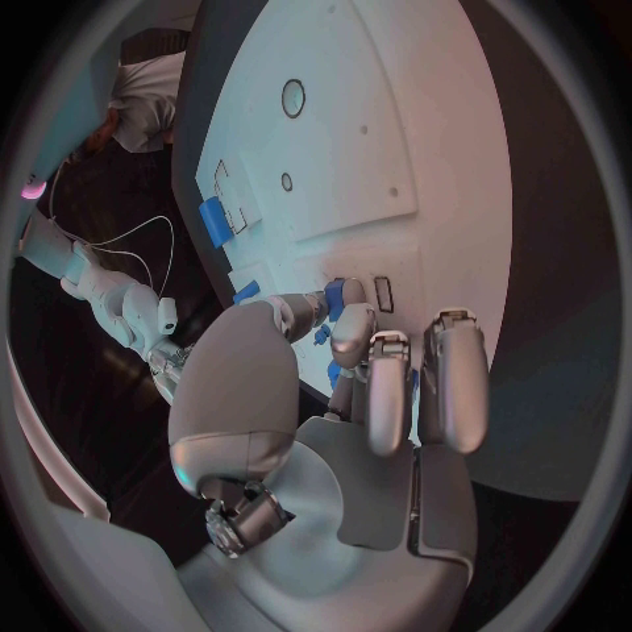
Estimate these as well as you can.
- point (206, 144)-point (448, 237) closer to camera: Point (448, 237).
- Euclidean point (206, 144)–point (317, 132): 20.4 cm.
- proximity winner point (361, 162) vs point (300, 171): Point (361, 162).
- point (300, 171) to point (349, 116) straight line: 4.9 cm.
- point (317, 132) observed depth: 9.0 cm.
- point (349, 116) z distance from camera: 7.4 cm.
